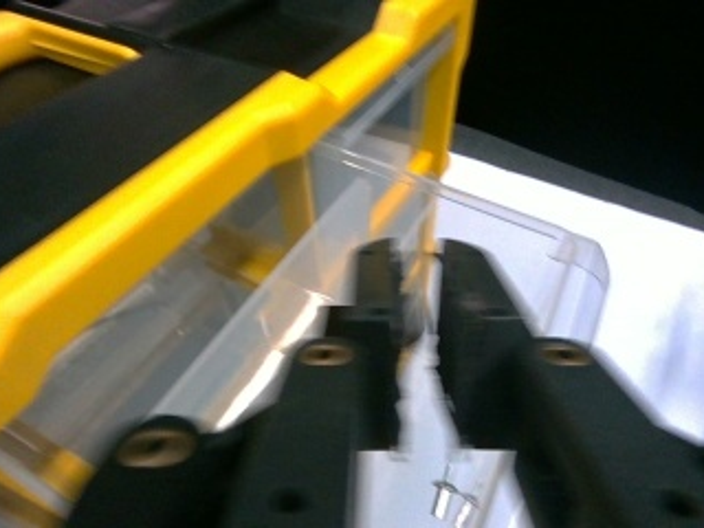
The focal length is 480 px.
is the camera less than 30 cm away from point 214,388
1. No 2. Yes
2
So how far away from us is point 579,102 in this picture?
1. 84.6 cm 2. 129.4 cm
2
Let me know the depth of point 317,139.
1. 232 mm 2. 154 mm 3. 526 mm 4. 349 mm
2
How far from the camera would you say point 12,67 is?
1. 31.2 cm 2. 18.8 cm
2
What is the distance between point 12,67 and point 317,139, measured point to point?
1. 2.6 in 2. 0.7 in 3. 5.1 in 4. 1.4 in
3
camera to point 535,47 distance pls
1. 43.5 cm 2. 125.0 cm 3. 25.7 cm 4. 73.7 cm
2
